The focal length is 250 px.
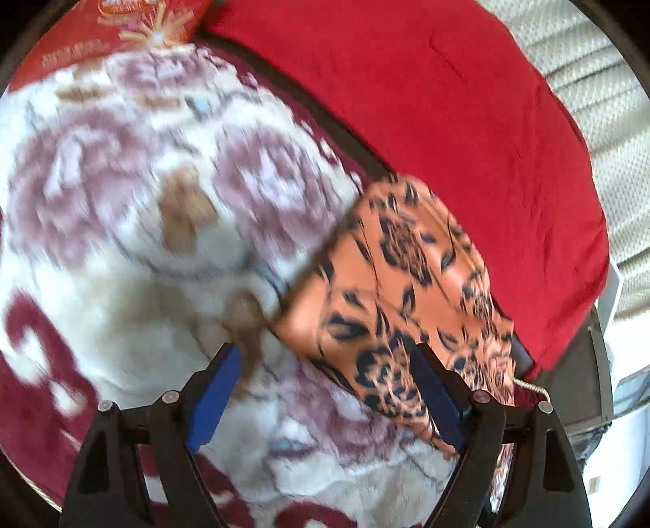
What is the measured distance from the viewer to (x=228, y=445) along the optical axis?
0.359ft

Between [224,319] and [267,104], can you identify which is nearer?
[224,319]

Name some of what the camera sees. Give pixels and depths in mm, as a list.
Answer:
- red cushion [447,101]: 326 mm

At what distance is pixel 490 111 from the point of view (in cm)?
32.4

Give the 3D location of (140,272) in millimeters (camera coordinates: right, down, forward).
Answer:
(-100, -2, 109)

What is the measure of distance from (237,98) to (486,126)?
1.419 ft

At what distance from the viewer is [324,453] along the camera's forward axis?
0.458 feet

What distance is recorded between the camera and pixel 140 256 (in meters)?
0.110

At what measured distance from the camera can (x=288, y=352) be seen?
0.514 ft

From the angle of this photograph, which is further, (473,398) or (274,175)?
(274,175)

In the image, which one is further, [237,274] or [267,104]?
[267,104]

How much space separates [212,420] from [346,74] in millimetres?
464

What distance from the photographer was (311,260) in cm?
19.9

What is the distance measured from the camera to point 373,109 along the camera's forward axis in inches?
13.23

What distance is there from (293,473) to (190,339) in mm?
105

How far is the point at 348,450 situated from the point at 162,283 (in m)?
0.165

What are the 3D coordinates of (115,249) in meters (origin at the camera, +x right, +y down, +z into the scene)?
(-0.114, -0.015, 0.100)

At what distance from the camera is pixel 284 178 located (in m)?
0.205
